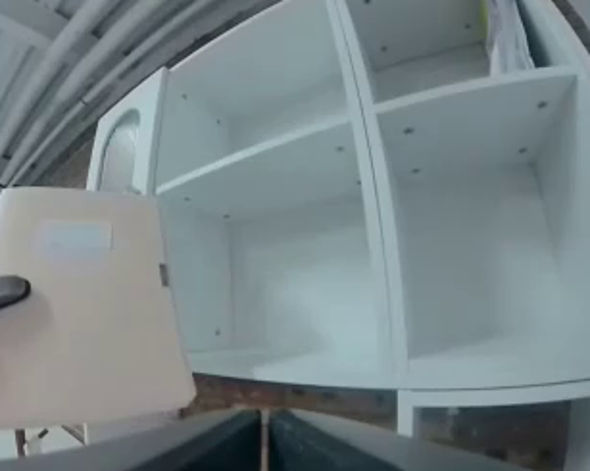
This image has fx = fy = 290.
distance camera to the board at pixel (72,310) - 10.2 inches
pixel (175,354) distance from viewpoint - 11.8 inches
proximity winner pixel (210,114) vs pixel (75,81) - Pixel (210,114)
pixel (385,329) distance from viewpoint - 11.5 inches
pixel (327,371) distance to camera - 12.1 inches
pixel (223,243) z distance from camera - 26.7 inches
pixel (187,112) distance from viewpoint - 25.4 inches
